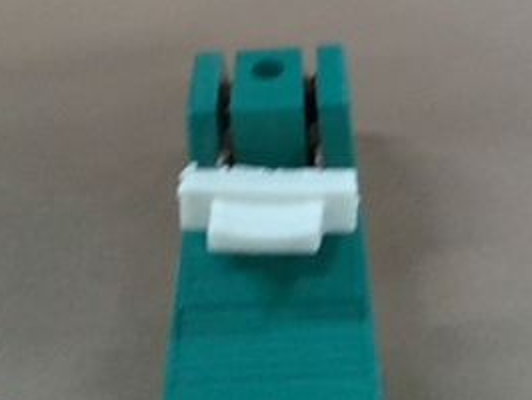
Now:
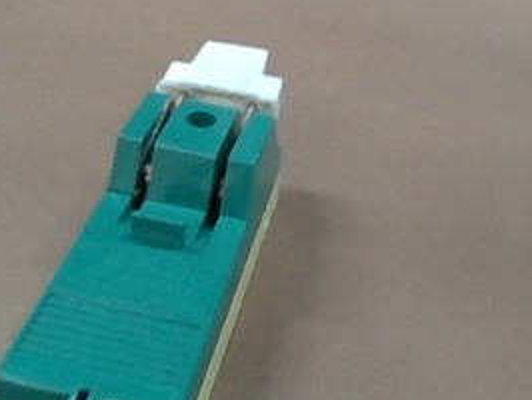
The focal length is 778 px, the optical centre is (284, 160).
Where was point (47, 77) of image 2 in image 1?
[48, 67]
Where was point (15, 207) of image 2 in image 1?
[76, 219]
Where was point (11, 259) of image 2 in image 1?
[97, 277]
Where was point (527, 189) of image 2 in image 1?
out of view
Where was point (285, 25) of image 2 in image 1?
out of view
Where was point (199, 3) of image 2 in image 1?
out of view
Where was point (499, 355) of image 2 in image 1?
out of view
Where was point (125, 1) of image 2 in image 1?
out of view
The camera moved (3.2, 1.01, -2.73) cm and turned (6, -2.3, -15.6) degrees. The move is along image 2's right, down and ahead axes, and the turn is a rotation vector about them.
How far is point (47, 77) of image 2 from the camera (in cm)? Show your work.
Match in image 1: (48, 67)
Lens distortion: small
Without the rotation = (48, 67) rotated by (-6, 2.3, 15.6) degrees = (106, 94)
Shift in x = 106 - 47 = 59 px
Pixels from centre = 106 - 284 = -178 px
Depth = (focal length × move right - pixels from centre × move ahead) / shift = (778 × 3.2 - (-178) × (-2.73)) / 59 = (2489.6 - 485.94) / 59 = 2003.66 / 59 = 34.0 cm
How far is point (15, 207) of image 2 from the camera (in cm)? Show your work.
Match in image 1: (76, 219)
Lens distortion: small
Without the rotation = (76, 219) rotated by (-6, 2.3, 15.6) degrees = (88, 246)
Shift in x = 88 - 15 = 73 px
Pixels from centre = 88 - 284 = -196 px
Depth = (focal length × move right - pixels from centre × move ahead) / shift = (778 × 3.2 - (-196) × (-2.73)) / 73 = (2489.6 - 535.08) / 73 = 1954.52 / 73 = 26.8 cm
